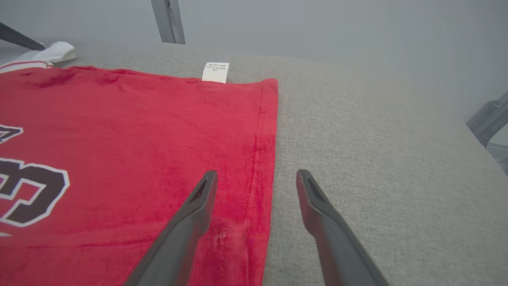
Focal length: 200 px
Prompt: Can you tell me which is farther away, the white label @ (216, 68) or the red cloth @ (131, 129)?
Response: the white label

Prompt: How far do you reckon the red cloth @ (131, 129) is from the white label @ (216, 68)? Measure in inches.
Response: about 4.3 in

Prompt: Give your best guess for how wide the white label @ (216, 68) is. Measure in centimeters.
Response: about 2.5 cm

